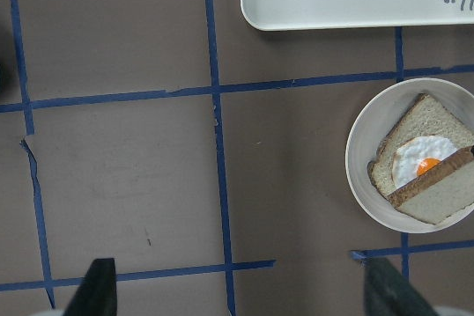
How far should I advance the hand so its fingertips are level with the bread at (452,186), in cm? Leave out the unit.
32.2
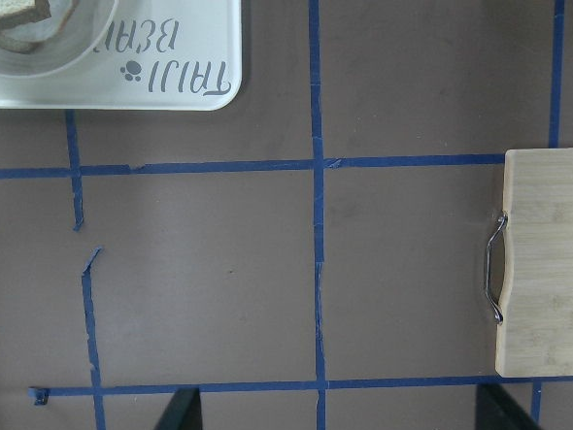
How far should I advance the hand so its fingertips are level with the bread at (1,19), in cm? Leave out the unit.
25.5
